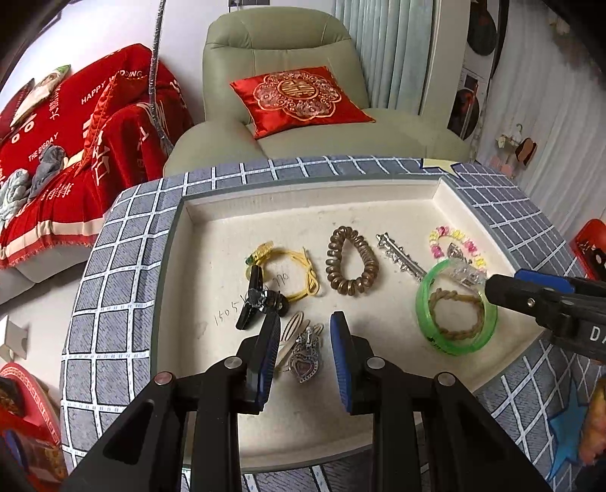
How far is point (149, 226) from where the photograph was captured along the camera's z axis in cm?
21.4

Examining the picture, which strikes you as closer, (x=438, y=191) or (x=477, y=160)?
(x=438, y=191)

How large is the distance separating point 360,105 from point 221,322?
1.173m

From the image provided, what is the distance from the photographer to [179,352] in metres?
0.127

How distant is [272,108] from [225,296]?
2.266ft

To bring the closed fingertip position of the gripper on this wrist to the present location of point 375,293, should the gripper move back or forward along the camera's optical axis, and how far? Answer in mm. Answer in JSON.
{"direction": "forward", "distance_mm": 38}

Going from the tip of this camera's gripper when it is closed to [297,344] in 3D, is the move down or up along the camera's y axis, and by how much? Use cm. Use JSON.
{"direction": "down", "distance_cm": 1.9}

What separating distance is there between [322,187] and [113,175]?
671 mm

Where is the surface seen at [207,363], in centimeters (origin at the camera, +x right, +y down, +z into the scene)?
(-6.3, 6.7, 13.0)

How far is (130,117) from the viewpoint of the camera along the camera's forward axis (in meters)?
0.434

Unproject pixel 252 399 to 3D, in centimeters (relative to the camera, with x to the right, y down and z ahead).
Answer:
(-1.7, 4.4, 6.3)

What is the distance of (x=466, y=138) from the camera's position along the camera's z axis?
1486mm

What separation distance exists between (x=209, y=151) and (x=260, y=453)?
1.804 feet

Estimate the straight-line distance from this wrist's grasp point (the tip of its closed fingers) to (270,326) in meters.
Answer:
0.031

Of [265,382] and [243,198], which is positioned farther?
[243,198]

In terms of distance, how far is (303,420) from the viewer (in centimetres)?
11.1

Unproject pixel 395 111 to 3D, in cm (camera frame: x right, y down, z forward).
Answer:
(37.9, -62.1, 79.3)

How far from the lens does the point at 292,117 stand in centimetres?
62.4

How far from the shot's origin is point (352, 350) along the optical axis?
0.285 feet

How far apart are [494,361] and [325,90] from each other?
884 millimetres

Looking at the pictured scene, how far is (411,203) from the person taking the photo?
24.7 cm

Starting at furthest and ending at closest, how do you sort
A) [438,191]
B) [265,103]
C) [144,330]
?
[265,103] → [438,191] → [144,330]

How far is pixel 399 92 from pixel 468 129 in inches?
44.08

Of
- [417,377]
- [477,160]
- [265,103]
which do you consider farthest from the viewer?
[477,160]

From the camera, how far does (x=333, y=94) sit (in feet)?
2.253

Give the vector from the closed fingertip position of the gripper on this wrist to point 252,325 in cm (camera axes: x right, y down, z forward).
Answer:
(-3.5, 1.0, 1.8)

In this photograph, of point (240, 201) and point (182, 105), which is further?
point (182, 105)
